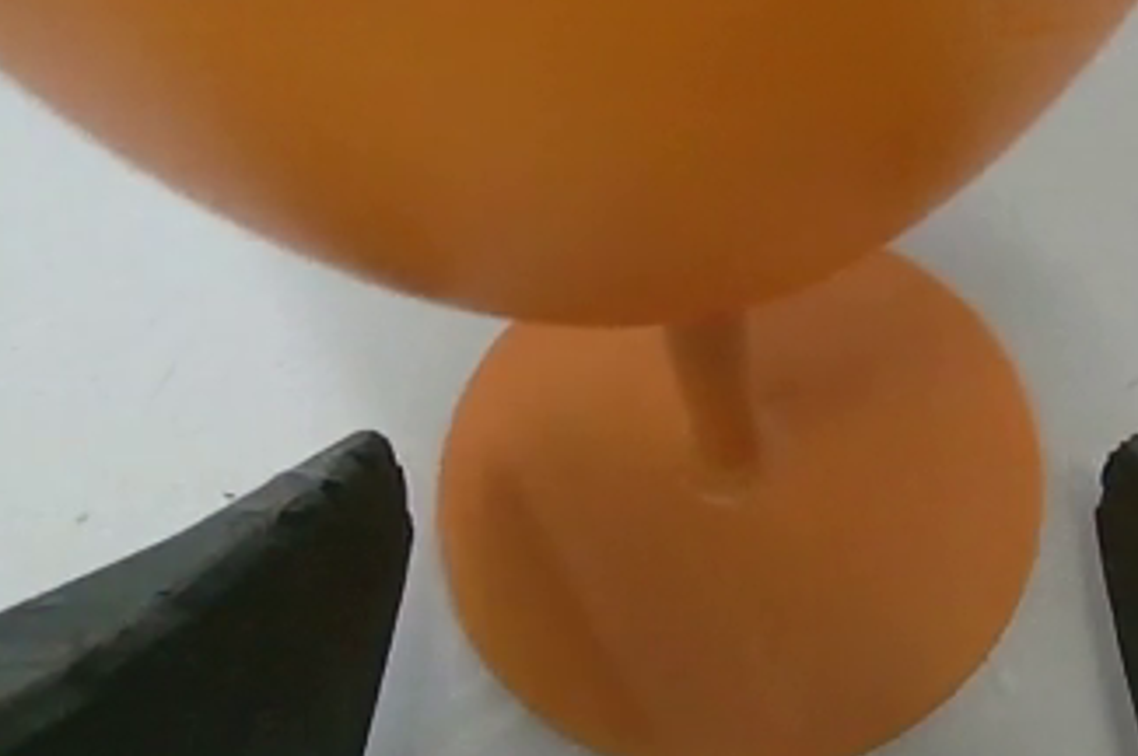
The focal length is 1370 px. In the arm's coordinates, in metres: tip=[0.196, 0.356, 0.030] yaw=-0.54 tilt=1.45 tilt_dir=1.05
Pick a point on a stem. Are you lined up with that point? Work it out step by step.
Stem: pixel (726, 446)
Where the gripper would land if lowered vertically: (765, 531)
Gap right in the picture ≈ -0.004 m
Gap up in the picture ≈ 0.007 m
Picture right, in the arm's axes = (cos(yaw), sin(yaw)) = (cos(-0.54), sin(-0.54)) = (0.858, -0.514)
Picture up, in the arm's axes = (-sin(yaw), cos(yaw)) = (0.514, 0.858)
Move = gap right × picture right + gap up × picture up = -0.004 × (0.858, -0.514) + 0.007 × (0.514, 0.858) = (0.000, 0.008) m
Goal = tip + move = (0.196, 0.356) + (0.000, 0.008) = (0.196, 0.364) m
Length of the move = √(0.000² + 0.008²) = 0.008 m
Lined up (within 0.02 m)? 0.008 < 0.02, so yes
